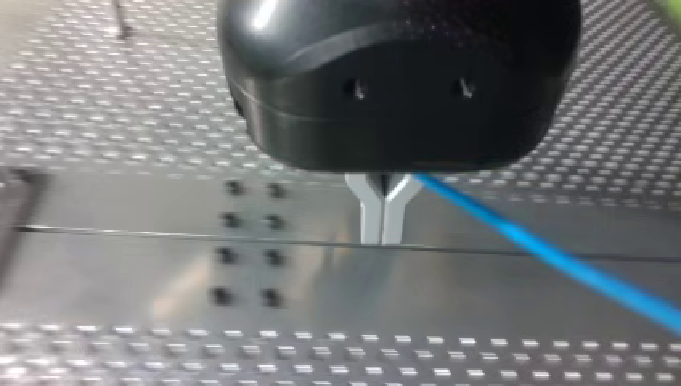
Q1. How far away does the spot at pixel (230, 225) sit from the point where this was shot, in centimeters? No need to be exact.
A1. I'd estimate 33 cm.

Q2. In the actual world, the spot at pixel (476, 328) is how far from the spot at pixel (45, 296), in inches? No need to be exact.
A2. The distance is about 10 in.

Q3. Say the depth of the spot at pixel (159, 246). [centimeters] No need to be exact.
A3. The camera is 31 cm from the spot at pixel (159, 246).

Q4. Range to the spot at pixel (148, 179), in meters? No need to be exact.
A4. Roughly 0.35 m.

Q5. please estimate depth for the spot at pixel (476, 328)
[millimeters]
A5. It's 304 mm away.

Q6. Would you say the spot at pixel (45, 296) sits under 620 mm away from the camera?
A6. yep

